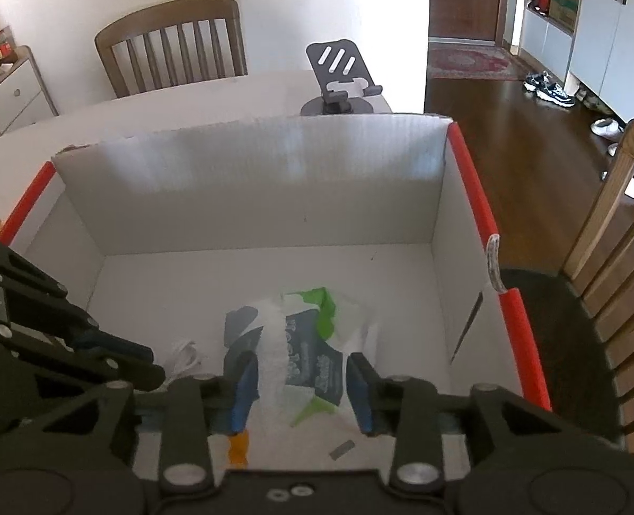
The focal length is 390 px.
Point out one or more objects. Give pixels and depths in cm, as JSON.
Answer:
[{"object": "patterned rug", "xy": [468, 61], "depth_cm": 229.6}, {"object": "white sideboard", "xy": [12, 92], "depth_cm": 87.5}, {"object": "white table", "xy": [217, 98], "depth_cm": 48.5}]

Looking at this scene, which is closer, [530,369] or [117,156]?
[530,369]

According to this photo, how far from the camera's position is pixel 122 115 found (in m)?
0.490

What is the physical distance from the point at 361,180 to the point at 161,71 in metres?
1.116

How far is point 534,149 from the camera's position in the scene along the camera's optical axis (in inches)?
65.03

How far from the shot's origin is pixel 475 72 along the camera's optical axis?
218.1 centimetres

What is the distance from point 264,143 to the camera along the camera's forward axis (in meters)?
0.235

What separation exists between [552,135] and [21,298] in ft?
7.178

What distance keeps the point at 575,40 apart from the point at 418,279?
2416 mm

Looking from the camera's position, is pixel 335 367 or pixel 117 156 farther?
pixel 117 156

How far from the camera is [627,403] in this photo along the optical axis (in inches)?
18.01

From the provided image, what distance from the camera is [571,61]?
180.9 centimetres

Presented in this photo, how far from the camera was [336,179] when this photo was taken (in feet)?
0.828

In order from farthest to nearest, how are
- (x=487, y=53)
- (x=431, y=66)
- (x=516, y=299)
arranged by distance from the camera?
(x=487, y=53), (x=431, y=66), (x=516, y=299)

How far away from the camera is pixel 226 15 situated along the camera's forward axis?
0.924 metres

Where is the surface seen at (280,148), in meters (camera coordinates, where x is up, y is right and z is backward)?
(0.067, -0.022, -0.237)

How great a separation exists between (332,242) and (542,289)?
52.3cm

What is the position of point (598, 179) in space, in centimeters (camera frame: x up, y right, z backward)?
(37.5, 133.6, -149.8)
